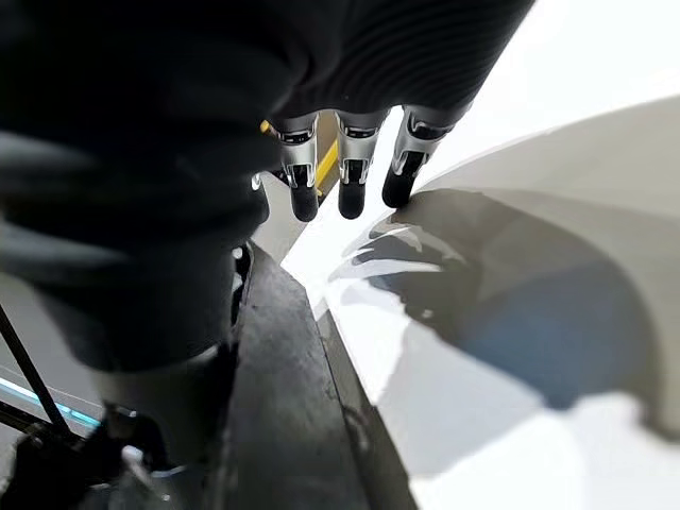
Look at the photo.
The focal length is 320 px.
| camera depth of the spot at column 372, row 300 | 14 cm |
| depth reading for the spot at column 341, row 288 | 17 cm |
| Distance (the spot at column 392, row 83, the spot at column 372, row 300) | 9 cm |
| the spot at column 392, row 83 camera distance | 7 cm |
| the spot at column 543, row 405 depth (from camera) | 6 cm |
